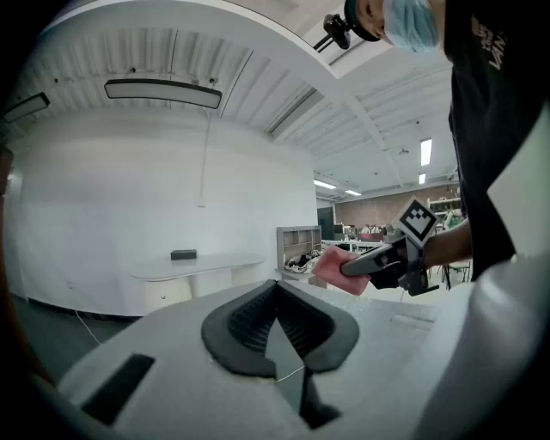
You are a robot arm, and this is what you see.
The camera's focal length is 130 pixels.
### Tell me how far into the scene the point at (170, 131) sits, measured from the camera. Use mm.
1147 millimeters

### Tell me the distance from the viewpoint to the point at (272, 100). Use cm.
136.2 centimeters

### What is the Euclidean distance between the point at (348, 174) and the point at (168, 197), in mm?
4490 millimeters

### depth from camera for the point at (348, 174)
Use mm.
3718 millimeters

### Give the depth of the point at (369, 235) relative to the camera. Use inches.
121.4 inches

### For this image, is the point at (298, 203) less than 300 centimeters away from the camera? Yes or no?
Yes

